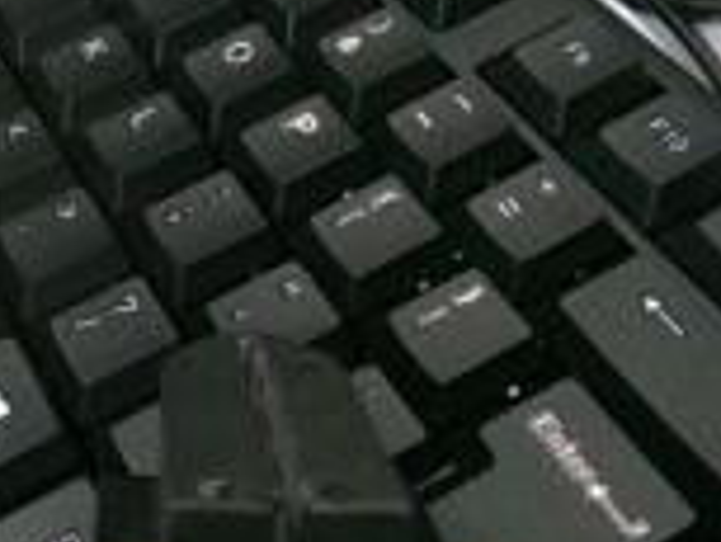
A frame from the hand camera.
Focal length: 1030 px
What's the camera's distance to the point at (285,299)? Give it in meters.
Approx. 0.138 m.

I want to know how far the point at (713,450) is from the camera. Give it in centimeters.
Approx. 12.6 cm.

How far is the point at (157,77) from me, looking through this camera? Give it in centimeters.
Approx. 16.7 cm.

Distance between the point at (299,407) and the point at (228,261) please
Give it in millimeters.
Approx. 62 mm.

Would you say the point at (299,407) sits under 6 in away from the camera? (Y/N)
Y.

